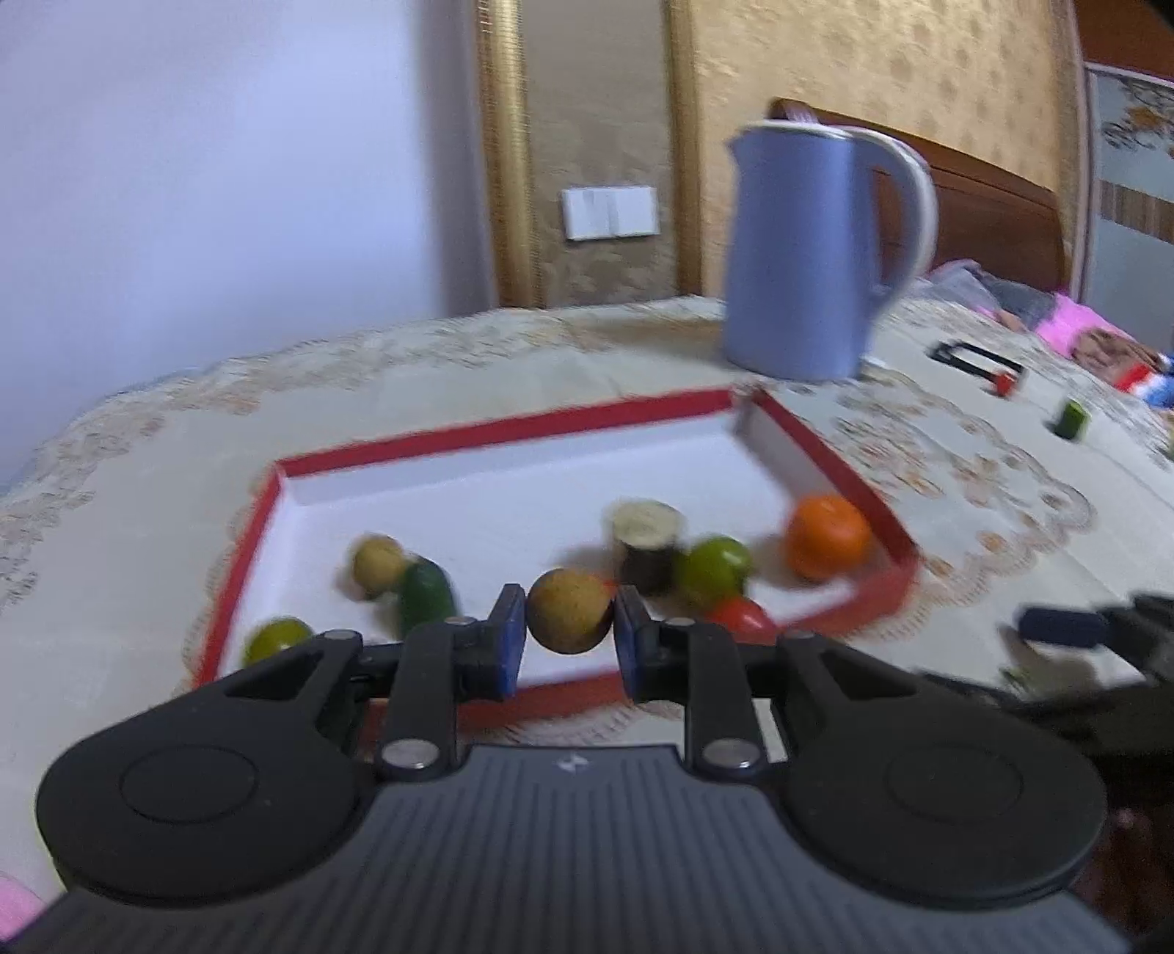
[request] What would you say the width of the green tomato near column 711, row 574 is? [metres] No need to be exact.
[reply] 0.03 metres
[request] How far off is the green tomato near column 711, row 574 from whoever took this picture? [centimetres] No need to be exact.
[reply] 22 centimetres
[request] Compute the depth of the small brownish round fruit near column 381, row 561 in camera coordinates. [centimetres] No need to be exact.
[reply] 24 centimetres
